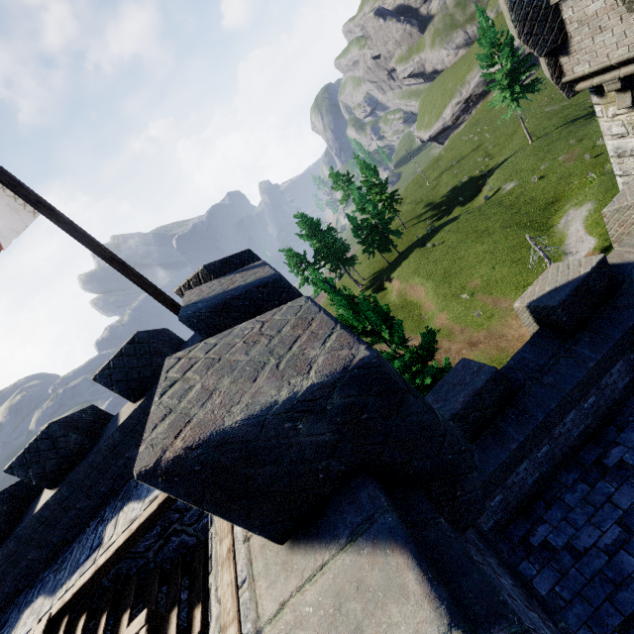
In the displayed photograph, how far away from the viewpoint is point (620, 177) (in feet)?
30.2

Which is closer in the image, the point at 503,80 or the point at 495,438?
the point at 495,438

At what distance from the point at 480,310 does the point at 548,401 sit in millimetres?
21360

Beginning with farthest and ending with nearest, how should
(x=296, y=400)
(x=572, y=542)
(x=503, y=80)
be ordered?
1. (x=503, y=80)
2. (x=572, y=542)
3. (x=296, y=400)

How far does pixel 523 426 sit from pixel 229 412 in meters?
6.35

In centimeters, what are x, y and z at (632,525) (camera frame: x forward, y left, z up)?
(545, -542, -358)

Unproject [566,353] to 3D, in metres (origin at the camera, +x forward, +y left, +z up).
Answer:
(6.32, -4.97, -0.72)

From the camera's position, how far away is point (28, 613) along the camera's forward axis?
6.07 meters

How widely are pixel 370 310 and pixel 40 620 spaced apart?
10961 millimetres

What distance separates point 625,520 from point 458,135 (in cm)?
6685

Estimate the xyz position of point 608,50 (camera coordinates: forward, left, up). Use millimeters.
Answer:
(6828, -6284, 5751)

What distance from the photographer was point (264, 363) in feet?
6.53

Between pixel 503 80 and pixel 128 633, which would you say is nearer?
pixel 128 633

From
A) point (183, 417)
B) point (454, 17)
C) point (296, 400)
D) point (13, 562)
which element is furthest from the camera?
point (454, 17)

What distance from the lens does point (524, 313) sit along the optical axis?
283 inches

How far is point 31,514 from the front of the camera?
6.63 meters

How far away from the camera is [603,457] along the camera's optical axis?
6258mm

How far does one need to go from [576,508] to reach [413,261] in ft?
106

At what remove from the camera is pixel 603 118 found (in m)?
8.35

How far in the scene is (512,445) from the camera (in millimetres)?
5906

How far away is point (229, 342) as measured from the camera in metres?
2.49

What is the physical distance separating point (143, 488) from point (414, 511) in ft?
20.8

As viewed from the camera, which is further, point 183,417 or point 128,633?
point 128,633
